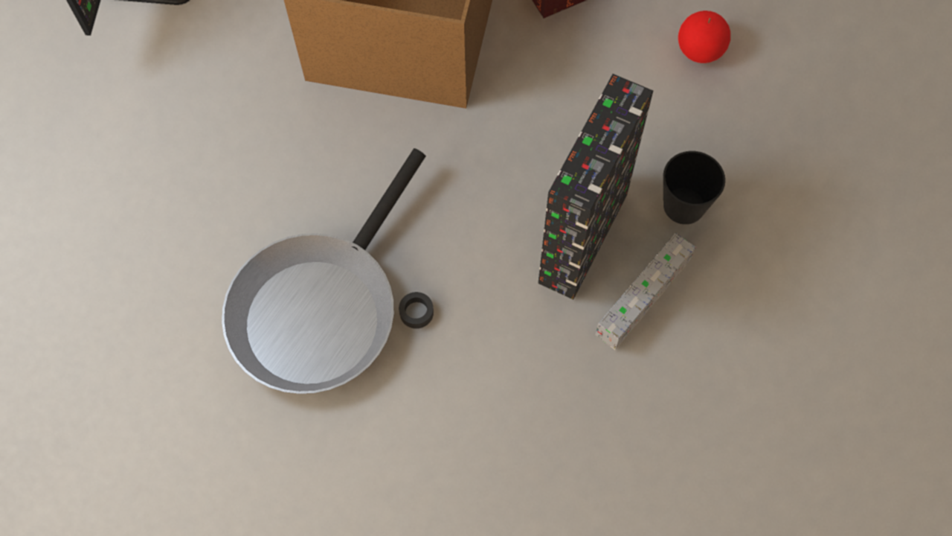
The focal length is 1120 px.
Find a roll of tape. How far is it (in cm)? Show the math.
Pixel: (413, 299)
Opposite edges: (416, 292), (416, 328)
Size in the image = 328 - 292 = 36 px
Physical size: about 5.4 cm
Distance from the camera = focal length * physical size / size in the image = 1120 * 5.4 / 36 = 168.0 cm
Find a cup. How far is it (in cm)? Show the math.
Pixel: (691, 185)
Opposite edges: (665, 212), (712, 157)
Size in the image = sqrt((712 - 665)^2 + (212 - 157)^2) = 72 px
Physical size: about 10.3 cm
Distance from the camera = focal length * physical size / size in the image = 1120 * 10.3 / 72 = 160.2 cm
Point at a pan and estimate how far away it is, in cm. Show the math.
Pixel: (314, 304)
Opposite edges: (313, 233), (385, 342)
Size in the image = sqrt((385 - 313)^2 + (342 - 233)^2) = 131 px
Physical size: about 19.5 cm
Distance from the camera = focal length * physical size / size in the image = 1120 * 19.5 / 131 = 166.7 cm
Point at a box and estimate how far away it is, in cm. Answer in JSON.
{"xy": [592, 185], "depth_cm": 136.9}
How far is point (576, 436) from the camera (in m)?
1.54
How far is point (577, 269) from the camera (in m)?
1.52
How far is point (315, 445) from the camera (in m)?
1.54
